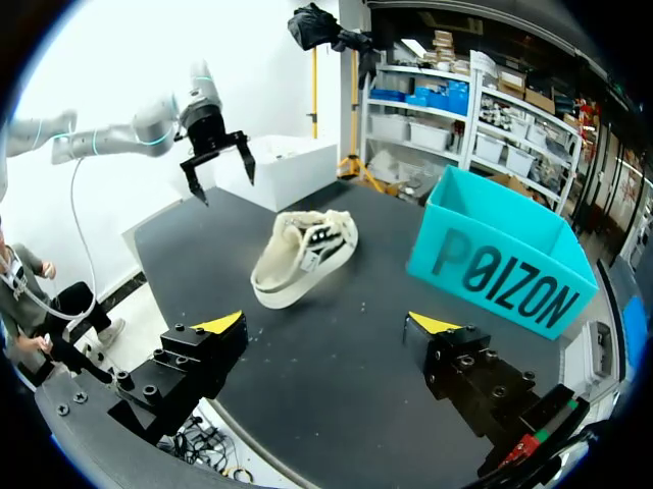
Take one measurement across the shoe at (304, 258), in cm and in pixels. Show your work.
True span ≈ 12.7 cm
Edges: (275, 221), (321, 279)
Span in pixels = √((321 - 275)² + (279 - 221)²) = 74 px
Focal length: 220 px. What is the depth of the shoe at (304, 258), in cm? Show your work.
Distance from the camera = focal length × true span / span in pixels = 220 × 12.7 / 74 = 37.8 cm
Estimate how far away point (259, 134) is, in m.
1.64
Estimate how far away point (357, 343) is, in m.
0.29
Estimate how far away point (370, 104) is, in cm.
211.6
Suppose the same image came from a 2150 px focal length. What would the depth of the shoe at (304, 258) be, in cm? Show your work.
Distance from the camera = focal length × true span / span in pixels = 2150 × 12.7 / 74 = 369.0 cm
